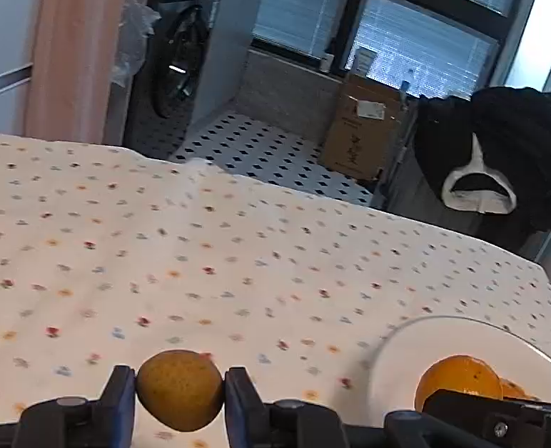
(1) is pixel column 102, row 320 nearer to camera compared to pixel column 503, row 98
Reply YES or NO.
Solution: YES
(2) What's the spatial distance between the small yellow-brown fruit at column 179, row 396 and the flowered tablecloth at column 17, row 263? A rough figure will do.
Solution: Roughly 21 cm
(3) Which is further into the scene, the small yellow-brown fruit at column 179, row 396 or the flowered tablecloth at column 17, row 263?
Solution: The flowered tablecloth
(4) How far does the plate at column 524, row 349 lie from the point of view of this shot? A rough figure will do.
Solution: Roughly 34 cm
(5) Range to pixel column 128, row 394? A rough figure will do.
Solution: Roughly 12 cm
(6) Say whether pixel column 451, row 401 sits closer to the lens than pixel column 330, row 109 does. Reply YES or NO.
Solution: YES
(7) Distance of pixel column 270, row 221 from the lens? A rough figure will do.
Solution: Roughly 44 cm
